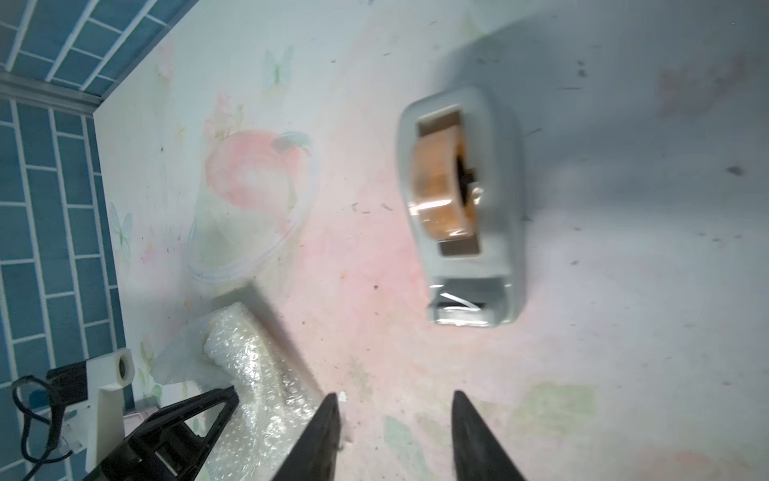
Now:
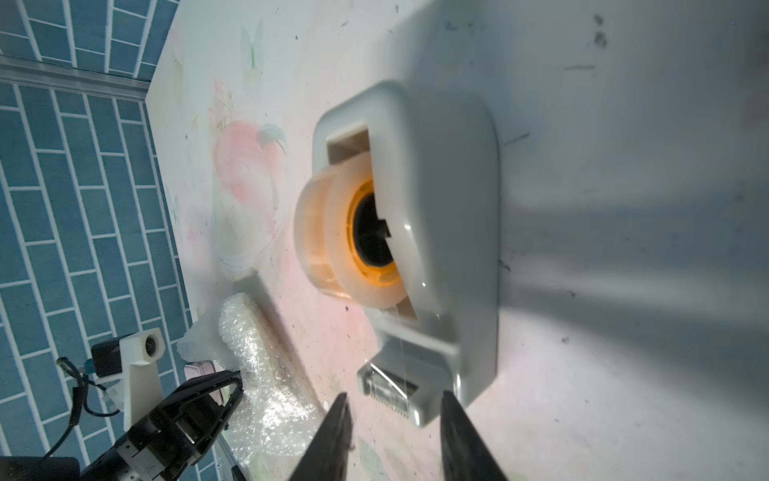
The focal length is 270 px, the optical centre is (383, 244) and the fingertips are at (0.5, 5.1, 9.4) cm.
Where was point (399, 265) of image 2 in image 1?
[477, 206]
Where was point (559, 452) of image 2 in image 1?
[576, 350]
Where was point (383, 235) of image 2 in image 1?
[469, 185]
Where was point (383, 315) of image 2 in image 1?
[444, 261]
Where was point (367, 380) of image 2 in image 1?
[438, 310]
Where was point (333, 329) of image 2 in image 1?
[356, 312]
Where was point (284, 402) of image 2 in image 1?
[293, 406]
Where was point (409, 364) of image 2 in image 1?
[469, 295]
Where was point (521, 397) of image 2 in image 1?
[544, 315]
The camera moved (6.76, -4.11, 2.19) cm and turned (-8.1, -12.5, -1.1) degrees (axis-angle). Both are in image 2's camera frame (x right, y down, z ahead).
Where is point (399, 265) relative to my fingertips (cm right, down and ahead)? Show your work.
In image 1: (477, 206)
Lens distortion: small
Without the rotation = (477, 206) rotated by (8.1, 12.5, 1.1) degrees = (556, 162)
Shift in x = 556 - 399 = 157 px
Pixels from centre = 556 - 383 = 173 px
Depth = (focal length * move right - pixels from centre * move ahead) / shift = (270 * 6.76 - 173 * 2.19) / 157 = (1825.2 - 378.87) / 157 = 1446.33 / 157 = 9.2 cm
Right of the camera = (x - centre x) * depth / focal length = (399 - 383) * 9.2 / 270 = 0.5 cm
Down from the camera = (y - centre y) * depth / focal length = (265 - 244) * 9.2 / 270 = 0.7 cm
From the fingertips = (right, down, depth) - fingertips = (0.5, 0.7, 9.2) - (0.5, 5.1, 9.4) = (0.0, -4.4, -0.2) cm
Between the fingers? no
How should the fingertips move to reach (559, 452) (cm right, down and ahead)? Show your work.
In image 1: (576, 350)
Lens distortion: small
Without the rotation = (576, 350) rotated by (8.1, 12.5, 1.1) degrees = (667, 330)
Shift in y = 330 - 452 = -122 px
Pixels from centre = 330 - 244 = 86 px
Depth = (focal length * move down - pixels from centre * move ahead) / shift = (270 * (-4.11) - 86 * 2.19) / (-122) = (-1109.7 - 188.34) / (-122) = -1298.04 / (-122) = 10.6 cm
Right of the camera: about 6.9 cm
Down from the camera: about 7.6 cm
From the fingertips = (right, down, depth) - fingertips = (6.9, 7.6, 10.6) - (0.5, 5.1, 9.4) = (6.4, 2.5, 1.2) cm
Between the fingers? no
